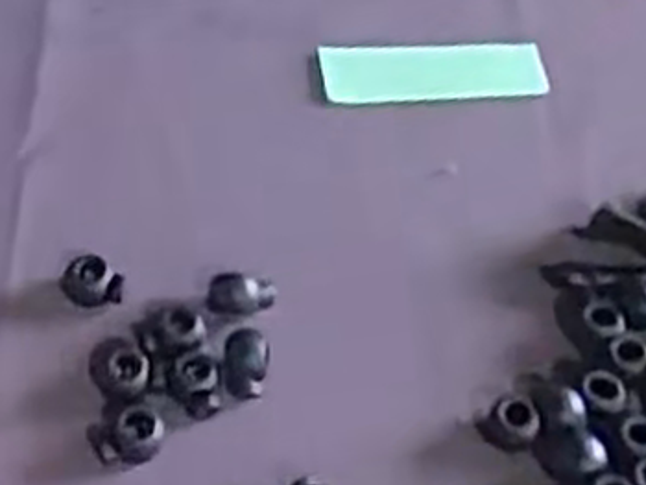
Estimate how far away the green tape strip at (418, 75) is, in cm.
48.4
